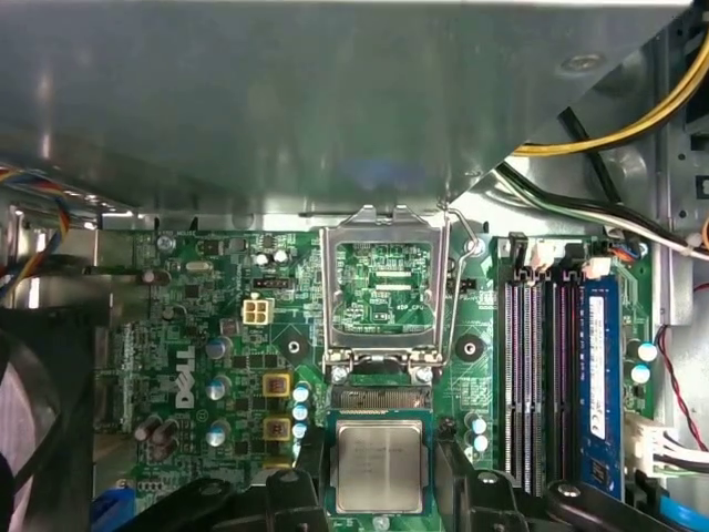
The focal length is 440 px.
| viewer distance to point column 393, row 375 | 187 mm. |
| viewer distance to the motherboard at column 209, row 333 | 188 mm. |
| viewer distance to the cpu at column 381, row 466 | 150 mm. |
